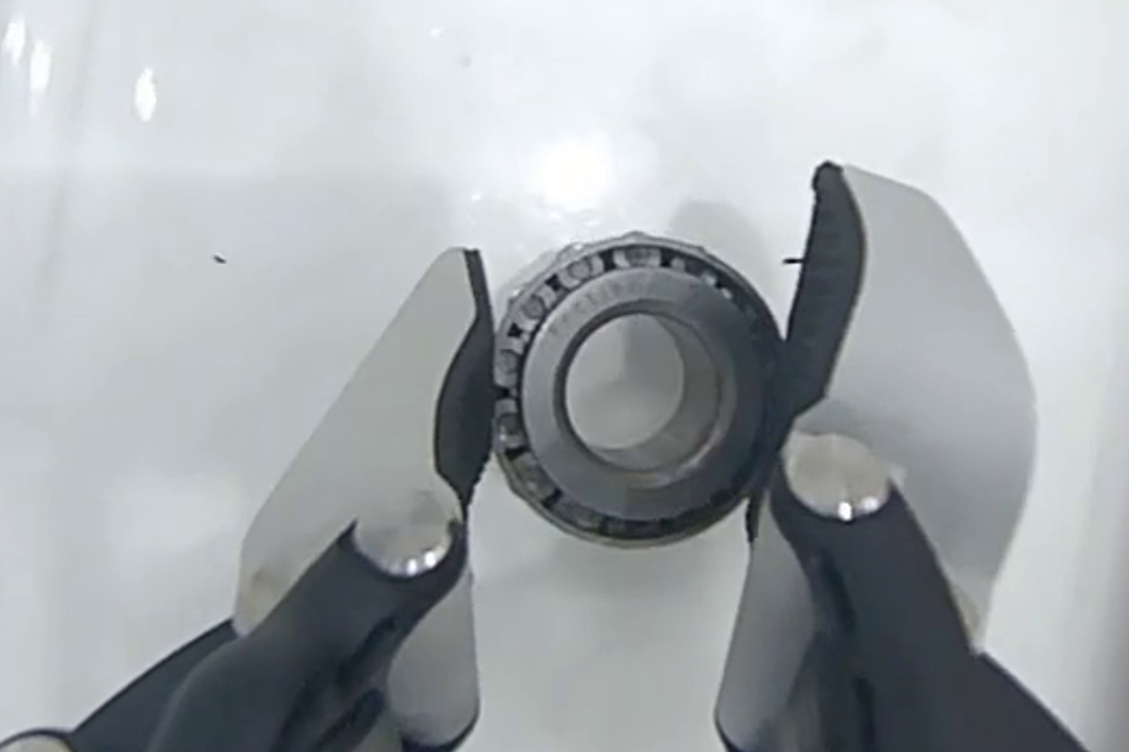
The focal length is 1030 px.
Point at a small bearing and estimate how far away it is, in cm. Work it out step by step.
Location: (701, 459)
Edge pixels: (637, 234), (637, 545)
Size in the image = 545 - 234 = 311 px
Real size ≈ 3.8 cm
Distance = focal length * real size / size in the image = 1030 * 3.8 / 311 = 12.6 cm
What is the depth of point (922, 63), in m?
0.144
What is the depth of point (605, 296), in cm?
12.2
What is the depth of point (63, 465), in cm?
13.2
